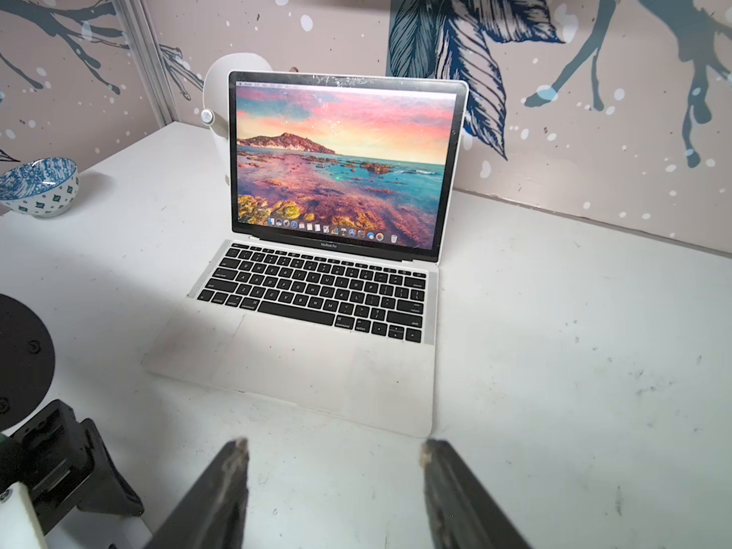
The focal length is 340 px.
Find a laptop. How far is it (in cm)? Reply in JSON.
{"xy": [304, 320], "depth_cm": 40.0}
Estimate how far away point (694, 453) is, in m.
0.297
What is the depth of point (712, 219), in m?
0.486
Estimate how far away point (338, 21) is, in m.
0.569
